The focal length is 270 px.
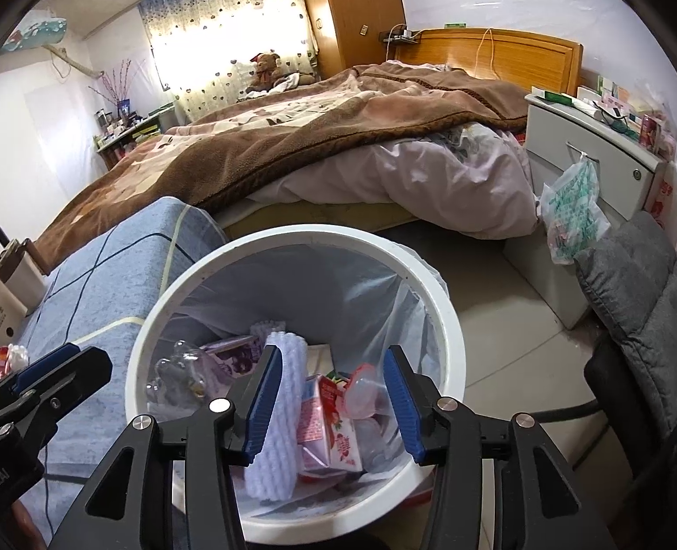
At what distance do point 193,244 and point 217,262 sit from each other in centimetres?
19.3

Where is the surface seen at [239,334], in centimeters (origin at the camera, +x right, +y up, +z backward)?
(-10.3, -6.1, -26.6)

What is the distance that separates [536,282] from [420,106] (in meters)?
0.641

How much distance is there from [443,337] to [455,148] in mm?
590

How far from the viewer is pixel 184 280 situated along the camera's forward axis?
21.6cm

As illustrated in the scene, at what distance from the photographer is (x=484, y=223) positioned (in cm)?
63.4

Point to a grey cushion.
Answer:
(633, 271)

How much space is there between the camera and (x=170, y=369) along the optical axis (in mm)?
153

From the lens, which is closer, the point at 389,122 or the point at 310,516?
the point at 310,516

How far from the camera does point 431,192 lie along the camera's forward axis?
582 mm

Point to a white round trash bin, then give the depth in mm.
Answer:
[443,307], 165 mm

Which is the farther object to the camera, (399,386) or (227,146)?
(227,146)

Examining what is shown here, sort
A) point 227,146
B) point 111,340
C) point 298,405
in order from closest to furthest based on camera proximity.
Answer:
point 298,405 → point 111,340 → point 227,146

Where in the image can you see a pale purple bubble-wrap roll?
[280,413]

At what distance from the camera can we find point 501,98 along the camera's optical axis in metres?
0.632

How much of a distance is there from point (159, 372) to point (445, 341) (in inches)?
7.54

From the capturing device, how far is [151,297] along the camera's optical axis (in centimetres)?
23.6

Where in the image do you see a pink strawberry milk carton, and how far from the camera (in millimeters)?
[328,426], 159 millimeters

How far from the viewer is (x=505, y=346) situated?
2.073 feet

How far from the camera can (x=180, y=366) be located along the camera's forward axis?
15.6cm

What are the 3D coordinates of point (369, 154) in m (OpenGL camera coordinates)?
(0.065, 0.254, -0.531)
